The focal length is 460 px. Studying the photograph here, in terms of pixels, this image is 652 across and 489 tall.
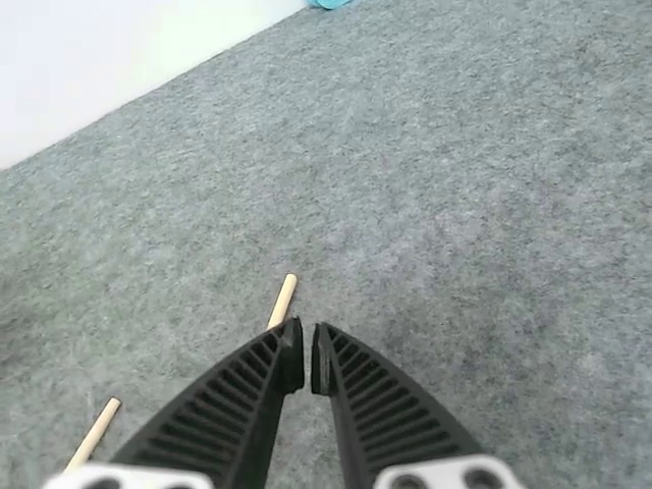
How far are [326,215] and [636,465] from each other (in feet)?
0.52

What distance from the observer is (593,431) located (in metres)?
0.15

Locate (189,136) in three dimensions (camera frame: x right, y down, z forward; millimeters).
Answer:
(-87, -69, 310)

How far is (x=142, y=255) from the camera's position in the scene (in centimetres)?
25.5

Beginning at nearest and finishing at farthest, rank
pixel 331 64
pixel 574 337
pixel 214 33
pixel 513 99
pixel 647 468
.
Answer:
pixel 647 468, pixel 574 337, pixel 513 99, pixel 331 64, pixel 214 33

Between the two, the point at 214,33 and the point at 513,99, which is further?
the point at 214,33

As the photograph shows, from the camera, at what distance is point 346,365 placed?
0.345 feet

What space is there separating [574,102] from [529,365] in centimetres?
14.4

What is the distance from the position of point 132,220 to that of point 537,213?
0.713 feet

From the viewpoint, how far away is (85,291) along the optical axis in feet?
0.82

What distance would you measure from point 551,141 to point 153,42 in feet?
1.01

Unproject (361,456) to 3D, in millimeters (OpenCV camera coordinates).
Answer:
(7, 38, 81)

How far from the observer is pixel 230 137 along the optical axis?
29.7cm

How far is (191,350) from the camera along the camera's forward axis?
0.21m

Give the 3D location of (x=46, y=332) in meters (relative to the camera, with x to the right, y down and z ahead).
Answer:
(-0.141, 0.048, 0.239)

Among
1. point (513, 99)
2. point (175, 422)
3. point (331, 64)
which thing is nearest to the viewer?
point (175, 422)

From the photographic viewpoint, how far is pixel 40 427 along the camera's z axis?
20.8cm

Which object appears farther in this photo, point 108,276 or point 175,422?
point 108,276

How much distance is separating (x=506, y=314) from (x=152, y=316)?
0.16 meters

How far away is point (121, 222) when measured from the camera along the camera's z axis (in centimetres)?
27.5

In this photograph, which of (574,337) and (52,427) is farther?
(52,427)

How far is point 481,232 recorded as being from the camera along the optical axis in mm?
209

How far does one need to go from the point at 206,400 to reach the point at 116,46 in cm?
35.8
